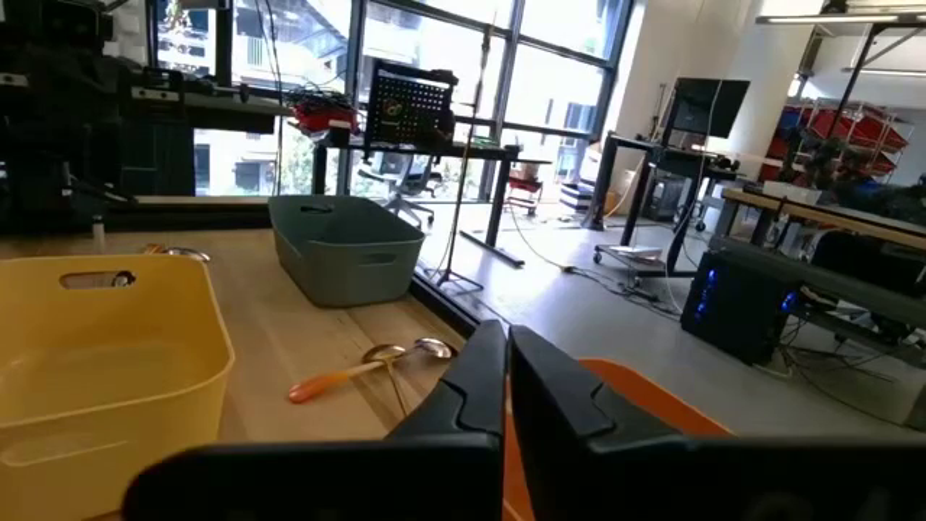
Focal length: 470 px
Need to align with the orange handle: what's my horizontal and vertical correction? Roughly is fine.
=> 14cm left; 17cm down
